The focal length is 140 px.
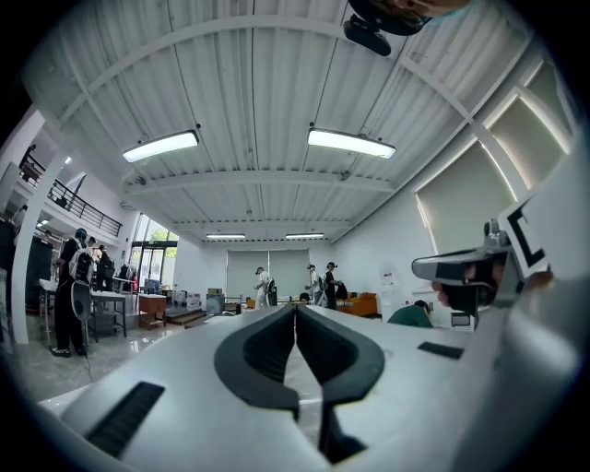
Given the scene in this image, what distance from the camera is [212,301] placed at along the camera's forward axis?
4.147 m

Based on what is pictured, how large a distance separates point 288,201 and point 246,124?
187.1 centimetres

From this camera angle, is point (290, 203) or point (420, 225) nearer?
point (420, 225)

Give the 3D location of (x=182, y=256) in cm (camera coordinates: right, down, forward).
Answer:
(-429.8, 84.1, 456.0)

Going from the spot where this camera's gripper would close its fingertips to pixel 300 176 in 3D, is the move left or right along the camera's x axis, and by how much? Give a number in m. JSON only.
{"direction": "right", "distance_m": 0.106}

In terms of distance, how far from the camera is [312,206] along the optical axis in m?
3.348

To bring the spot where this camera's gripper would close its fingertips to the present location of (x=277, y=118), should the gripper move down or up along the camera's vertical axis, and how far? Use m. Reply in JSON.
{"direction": "up", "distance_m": 1.443}

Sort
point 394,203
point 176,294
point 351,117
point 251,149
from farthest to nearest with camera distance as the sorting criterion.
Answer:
point 176,294 → point 394,203 → point 251,149 → point 351,117

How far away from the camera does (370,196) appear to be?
301.9 cm

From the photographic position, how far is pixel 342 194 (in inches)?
114.48

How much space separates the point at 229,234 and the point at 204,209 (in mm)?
1077

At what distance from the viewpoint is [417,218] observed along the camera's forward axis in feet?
7.203

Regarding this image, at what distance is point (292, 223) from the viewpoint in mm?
4030

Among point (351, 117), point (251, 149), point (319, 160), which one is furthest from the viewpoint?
point (319, 160)

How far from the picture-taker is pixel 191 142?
1.171 meters

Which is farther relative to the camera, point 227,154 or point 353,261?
point 353,261

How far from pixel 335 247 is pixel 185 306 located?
6.194 m

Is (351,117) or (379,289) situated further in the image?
(379,289)

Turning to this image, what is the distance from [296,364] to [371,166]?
11.002 ft

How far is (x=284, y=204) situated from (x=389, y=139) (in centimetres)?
241.3

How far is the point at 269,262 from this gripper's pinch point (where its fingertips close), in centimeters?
533.0

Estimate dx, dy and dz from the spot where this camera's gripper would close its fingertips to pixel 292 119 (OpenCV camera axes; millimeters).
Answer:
(-13, -1443, 1267)

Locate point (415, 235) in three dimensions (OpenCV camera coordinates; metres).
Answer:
(2.427, 0.006, 2.236)

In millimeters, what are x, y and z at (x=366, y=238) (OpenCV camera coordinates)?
(2098, 88, 3702)

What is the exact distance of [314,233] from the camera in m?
4.296

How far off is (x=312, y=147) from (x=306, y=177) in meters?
0.520

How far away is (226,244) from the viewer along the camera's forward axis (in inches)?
196.88
